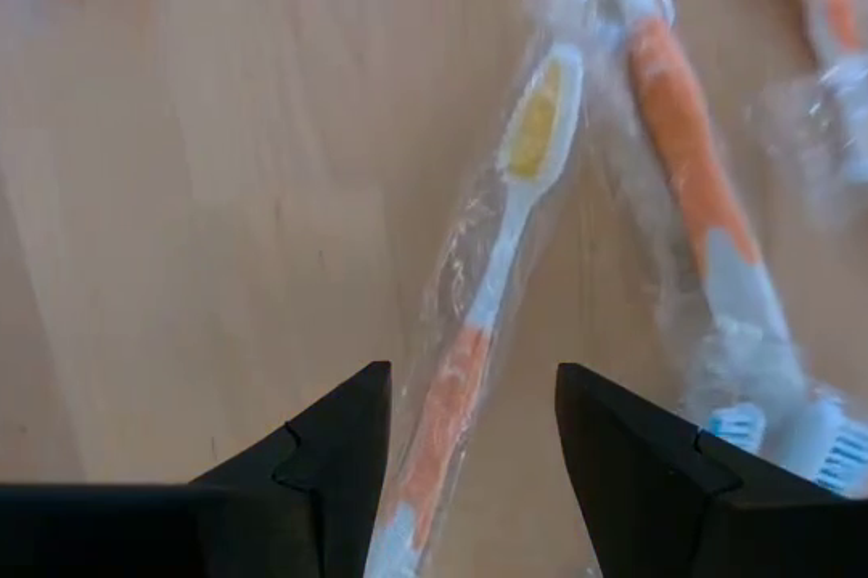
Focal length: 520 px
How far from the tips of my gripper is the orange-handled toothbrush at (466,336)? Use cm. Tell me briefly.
Estimated at 2.3 centimetres.
